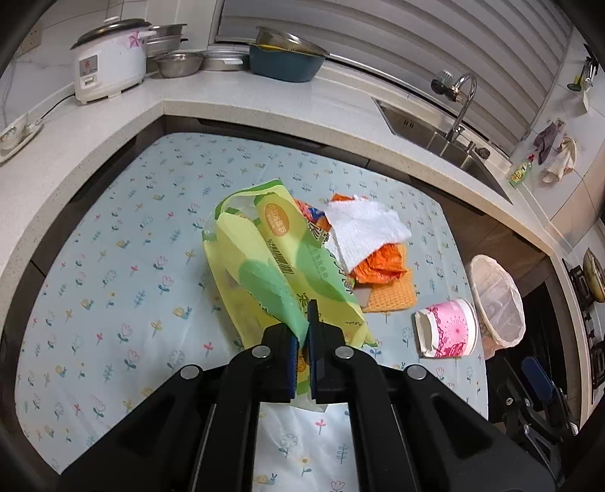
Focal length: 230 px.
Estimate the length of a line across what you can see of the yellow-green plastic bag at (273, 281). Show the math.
True span ≈ 7.0 cm
Edge pixels: (224, 304), (332, 256)
Span in the image = √((332 - 224)² + (304 - 256)²) = 118 px
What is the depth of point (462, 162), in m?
0.846
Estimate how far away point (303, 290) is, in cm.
12.1
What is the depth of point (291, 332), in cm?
9.0
